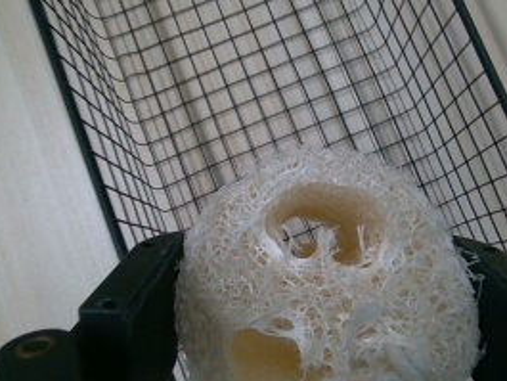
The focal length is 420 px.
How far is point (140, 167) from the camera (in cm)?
22.8
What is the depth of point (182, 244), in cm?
8.9
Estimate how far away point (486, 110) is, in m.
0.210
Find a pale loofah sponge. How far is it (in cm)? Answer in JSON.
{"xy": [330, 336], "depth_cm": 7.4}
